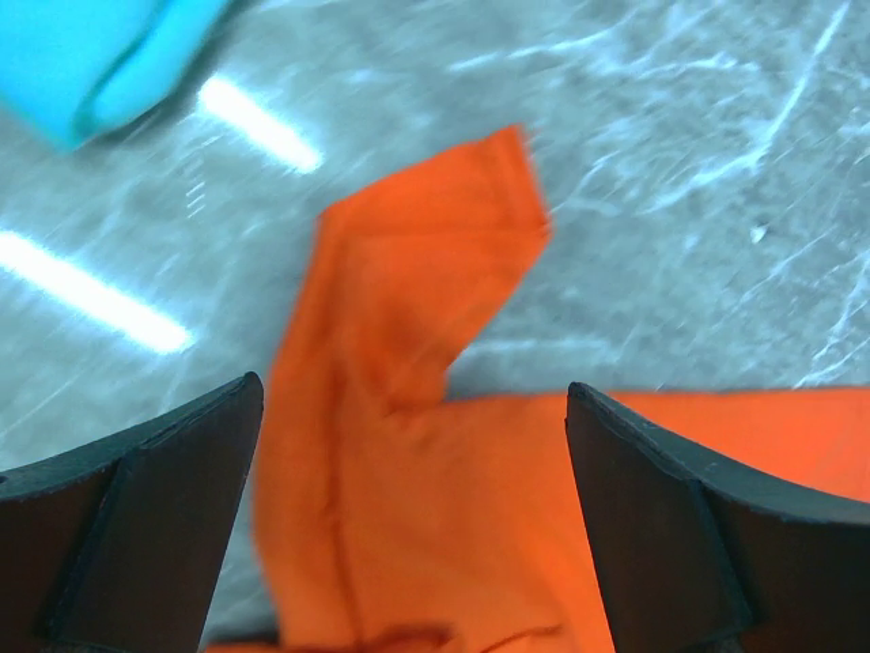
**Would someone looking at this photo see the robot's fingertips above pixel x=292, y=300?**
No.

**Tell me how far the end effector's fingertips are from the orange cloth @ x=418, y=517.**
It measures 13.4 centimetres.

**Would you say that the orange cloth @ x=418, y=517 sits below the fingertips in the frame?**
Yes.

